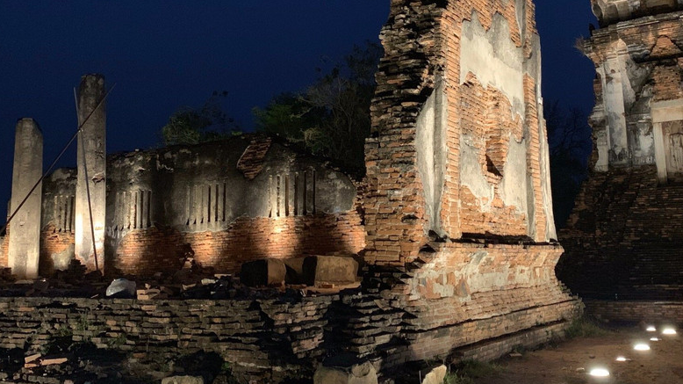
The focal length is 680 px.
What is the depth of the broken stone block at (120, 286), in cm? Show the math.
Opposite edges: (106, 289), (136, 289)
Actual size ≈ 38.4 cm
Size in the image = 136 - 106 = 30 px
Depth = focal length · actual size / size in the image = 680 · 38.4 / 30 = 870.4 cm
